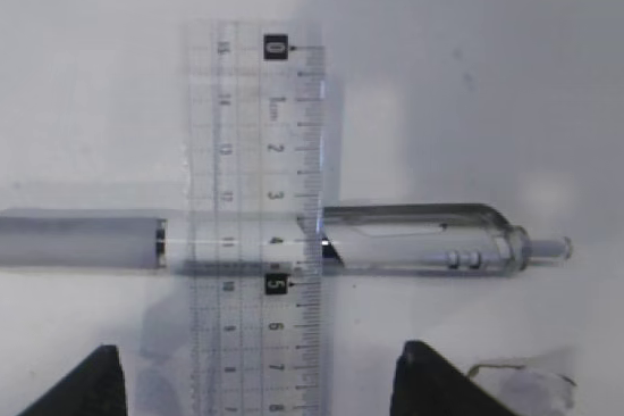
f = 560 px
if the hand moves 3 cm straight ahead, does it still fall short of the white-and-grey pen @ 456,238 Nope.
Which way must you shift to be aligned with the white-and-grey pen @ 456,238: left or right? Right.
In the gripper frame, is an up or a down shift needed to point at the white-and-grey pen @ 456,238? Up.
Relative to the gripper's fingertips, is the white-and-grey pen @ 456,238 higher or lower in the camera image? Higher.
